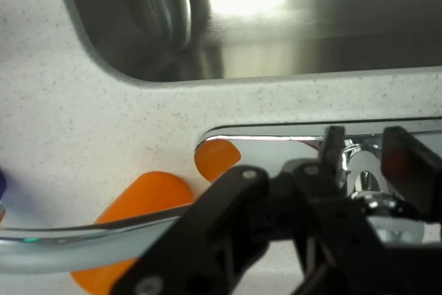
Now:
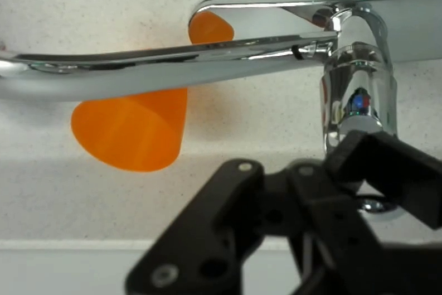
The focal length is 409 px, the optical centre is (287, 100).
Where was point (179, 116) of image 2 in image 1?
hidden
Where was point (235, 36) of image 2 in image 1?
[241, 163]
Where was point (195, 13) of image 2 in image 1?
[202, 141]
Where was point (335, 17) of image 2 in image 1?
[343, 153]
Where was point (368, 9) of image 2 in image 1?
[376, 146]
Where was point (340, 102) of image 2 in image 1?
hidden
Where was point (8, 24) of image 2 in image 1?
[15, 145]
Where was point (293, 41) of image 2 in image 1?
hidden
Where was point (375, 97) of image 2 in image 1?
hidden
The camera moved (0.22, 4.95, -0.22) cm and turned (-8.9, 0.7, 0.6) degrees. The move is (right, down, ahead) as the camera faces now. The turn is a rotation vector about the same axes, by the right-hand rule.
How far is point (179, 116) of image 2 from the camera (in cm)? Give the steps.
In image 1: hidden, so can't triangulate
Depth by eye ≈ 30.8 cm
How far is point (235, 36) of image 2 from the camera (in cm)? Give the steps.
In image 1: (241, 163)
Lens distortion: small
With the camera's turn undone = (241, 163) rotated by (8.9, -0.7, -0.6) degrees = (237, 100)
Parallax in y = 100 − 36 = 64 px
Pixels from centre = 100 − 100 = 0 px
Depth = (focal length × move down − pixels from centre × move ahead) ÷ parallax = (409 × 4.95 − 0 × (-0.22)) ÷ 64 = (2024.55 − 0) ÷ 64 = 2024.55 ÷ 64 = 31.6 cm
